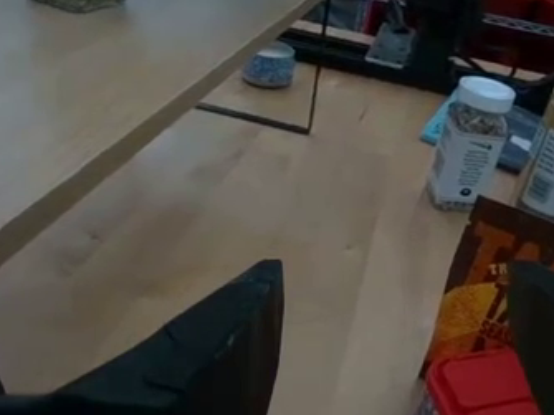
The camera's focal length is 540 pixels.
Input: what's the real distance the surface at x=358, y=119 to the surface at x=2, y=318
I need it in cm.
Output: 38 centimeters.
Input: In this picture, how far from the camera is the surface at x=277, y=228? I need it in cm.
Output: 41 centimeters.
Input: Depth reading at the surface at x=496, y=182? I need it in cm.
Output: 49 centimeters.
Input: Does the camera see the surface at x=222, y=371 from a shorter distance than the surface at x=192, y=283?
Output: Yes.
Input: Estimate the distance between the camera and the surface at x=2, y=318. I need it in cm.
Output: 32 centimeters.
